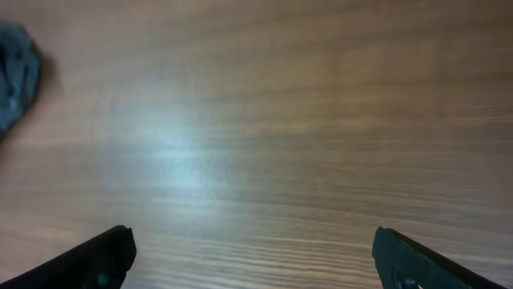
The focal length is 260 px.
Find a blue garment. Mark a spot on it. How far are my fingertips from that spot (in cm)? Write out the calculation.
Where the fingertips would meet: pixel (253, 239), depth ≈ 9.5 cm
Blue garment: pixel (18, 57), depth ≈ 47.4 cm
Forward = object depth − fingertip depth = 47.4 − 9.5 = 37.9 cm
Right of the fingertips ≈ -43.2 cm
Down from the fingertips ≈ -19.3 cm
Distance = √(forward² + right² + down²) = √(37.9² + (-43.2)² + (-19.3)²) = 60.6 cm
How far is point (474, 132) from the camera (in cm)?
24.6
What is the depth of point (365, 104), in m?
0.285
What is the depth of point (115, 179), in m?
0.375
